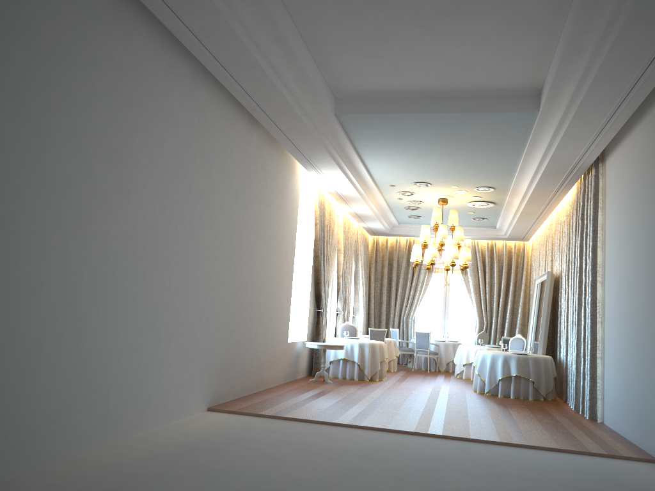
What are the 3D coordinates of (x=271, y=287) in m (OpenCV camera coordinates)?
(-0.97, 0.73, 9.82)

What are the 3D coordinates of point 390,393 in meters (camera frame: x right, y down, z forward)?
(1.15, 2.71, 10.37)

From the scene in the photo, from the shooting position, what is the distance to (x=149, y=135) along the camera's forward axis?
5844 millimetres

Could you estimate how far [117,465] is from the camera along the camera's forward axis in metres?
4.70

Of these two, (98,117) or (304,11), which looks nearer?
(98,117)

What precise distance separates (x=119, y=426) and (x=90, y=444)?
0.45 m

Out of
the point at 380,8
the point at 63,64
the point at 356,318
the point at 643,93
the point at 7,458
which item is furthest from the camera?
the point at 356,318

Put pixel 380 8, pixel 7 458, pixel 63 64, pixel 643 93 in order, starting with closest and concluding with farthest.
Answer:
pixel 7 458 → pixel 63 64 → pixel 380 8 → pixel 643 93

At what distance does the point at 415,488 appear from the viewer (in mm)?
4642

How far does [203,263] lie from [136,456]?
2730 millimetres

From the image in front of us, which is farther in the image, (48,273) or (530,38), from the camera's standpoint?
(530,38)

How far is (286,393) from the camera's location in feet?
30.8

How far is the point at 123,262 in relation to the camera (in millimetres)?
5494

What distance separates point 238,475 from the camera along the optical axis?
4.66 m

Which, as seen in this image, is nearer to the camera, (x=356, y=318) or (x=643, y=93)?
(x=643, y=93)

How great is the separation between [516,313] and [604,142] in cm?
1026

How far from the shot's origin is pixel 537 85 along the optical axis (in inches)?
298

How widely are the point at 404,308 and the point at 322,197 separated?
671 centimetres

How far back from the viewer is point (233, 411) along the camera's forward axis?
7409mm

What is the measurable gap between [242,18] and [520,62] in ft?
11.5

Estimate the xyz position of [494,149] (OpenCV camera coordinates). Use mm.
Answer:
(2845, -1626, 9647)

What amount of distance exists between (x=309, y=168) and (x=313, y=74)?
11.5 feet

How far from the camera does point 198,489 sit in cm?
423
